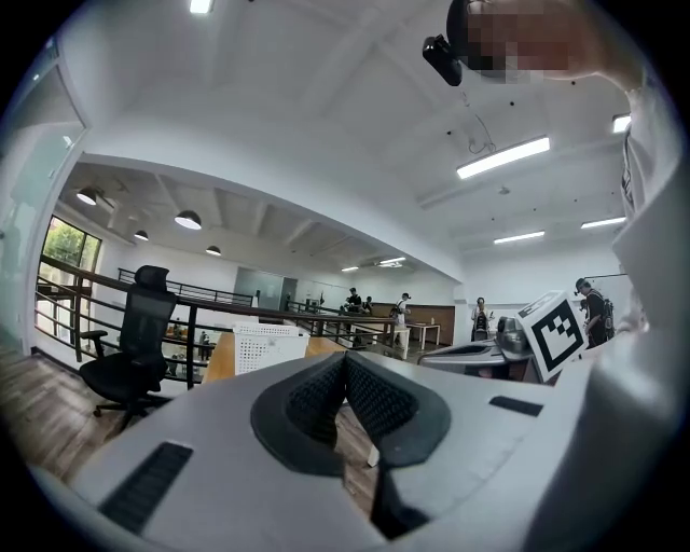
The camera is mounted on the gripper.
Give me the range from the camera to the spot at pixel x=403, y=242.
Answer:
Roughly 2.80 m from the viewpoint.
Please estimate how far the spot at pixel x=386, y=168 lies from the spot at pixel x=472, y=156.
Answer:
About 1.60 m.
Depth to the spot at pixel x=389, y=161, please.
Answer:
I'd estimate 2.59 m.
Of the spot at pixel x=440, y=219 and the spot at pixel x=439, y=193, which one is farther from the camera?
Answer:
The spot at pixel x=440, y=219 lies farther out.
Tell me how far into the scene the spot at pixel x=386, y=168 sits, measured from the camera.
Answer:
Its depth is about 2.80 m.
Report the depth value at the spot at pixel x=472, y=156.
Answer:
Depth: 2.00 m.
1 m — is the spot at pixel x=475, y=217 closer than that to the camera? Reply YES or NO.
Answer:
NO
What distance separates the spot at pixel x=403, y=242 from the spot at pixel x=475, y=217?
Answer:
Straight line: 2.43 m.
